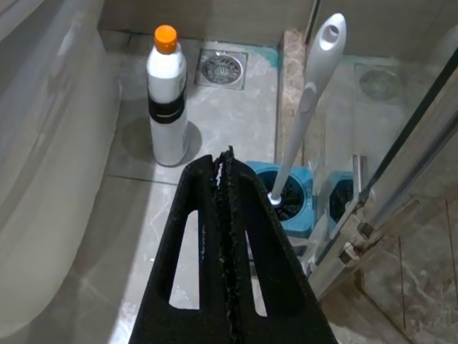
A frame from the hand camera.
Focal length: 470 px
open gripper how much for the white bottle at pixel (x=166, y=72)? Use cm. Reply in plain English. The white bottle at pixel (x=166, y=72) has a width of 5.2 cm.
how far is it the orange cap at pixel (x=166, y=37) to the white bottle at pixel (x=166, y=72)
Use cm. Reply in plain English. Measured in 3D, the distance from the orange cap at pixel (x=166, y=37) to the white bottle at pixel (x=166, y=72) is 4.6 cm.
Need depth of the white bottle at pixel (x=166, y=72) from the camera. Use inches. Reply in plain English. The range from the camera to the white bottle at pixel (x=166, y=72) is 25.3 in.
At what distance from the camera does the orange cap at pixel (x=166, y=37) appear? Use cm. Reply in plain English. The orange cap at pixel (x=166, y=37) has a depth from the camera of 62.0 cm.
